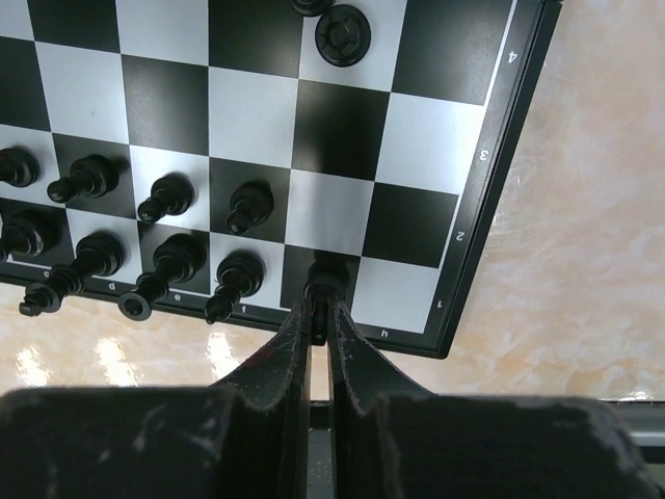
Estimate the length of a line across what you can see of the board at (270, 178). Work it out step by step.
Physical size ≈ 18.4 cm
Opposite edges: (38, 178), (504, 178)
Apparent size = 504 − 38 = 466 px
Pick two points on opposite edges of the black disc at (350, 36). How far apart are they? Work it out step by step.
Physical size ≈ 1.7 cm
Opposite edges: (316, 36), (370, 36)
Apparent size = 370 − 316 = 54 px
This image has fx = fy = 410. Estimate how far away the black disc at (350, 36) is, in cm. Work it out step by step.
Depth = focal length × physical size / apparent size = 410 × 1.7 / 54 = 12.9 cm
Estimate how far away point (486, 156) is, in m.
0.14
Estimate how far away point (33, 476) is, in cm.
3.0
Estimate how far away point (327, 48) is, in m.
0.13
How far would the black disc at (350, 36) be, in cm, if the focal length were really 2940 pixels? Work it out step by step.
Depth = focal length × physical size / apparent size = 2940 × 1.7 / 54 = 92.6 cm
